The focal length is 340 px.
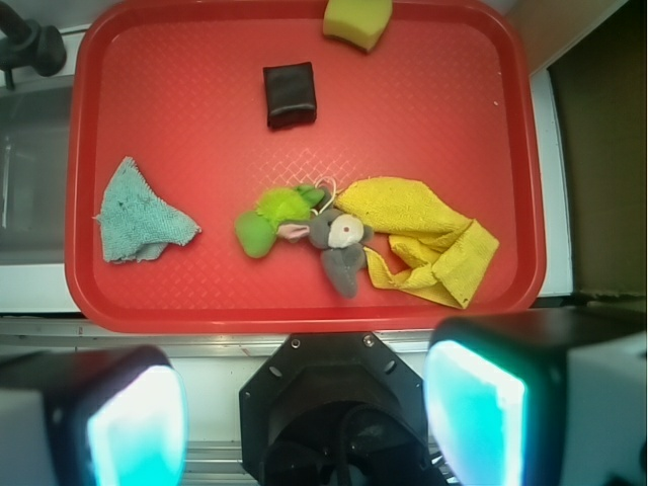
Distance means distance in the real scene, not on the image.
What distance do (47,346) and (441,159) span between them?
41.3 cm

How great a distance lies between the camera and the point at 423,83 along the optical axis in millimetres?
315

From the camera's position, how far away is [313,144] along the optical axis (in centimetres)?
30.8

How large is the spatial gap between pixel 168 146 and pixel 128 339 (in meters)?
0.180

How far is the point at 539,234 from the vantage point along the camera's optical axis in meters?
0.291

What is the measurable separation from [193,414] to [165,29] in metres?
0.368

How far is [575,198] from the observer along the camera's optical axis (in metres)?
0.315

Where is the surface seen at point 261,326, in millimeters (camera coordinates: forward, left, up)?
(278, 38, -65)

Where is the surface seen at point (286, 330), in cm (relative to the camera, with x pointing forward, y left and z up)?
(27.8, 1.8, -6.9)

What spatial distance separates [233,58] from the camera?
314 mm

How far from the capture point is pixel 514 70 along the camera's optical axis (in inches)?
12.07

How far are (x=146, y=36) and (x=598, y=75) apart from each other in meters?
0.429

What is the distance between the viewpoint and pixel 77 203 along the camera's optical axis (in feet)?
0.934

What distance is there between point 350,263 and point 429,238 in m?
0.076

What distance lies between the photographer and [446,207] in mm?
288

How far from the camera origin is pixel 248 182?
30.4cm

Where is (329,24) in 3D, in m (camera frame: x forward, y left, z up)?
(0.301, -0.020, 0.208)

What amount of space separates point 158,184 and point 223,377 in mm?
184
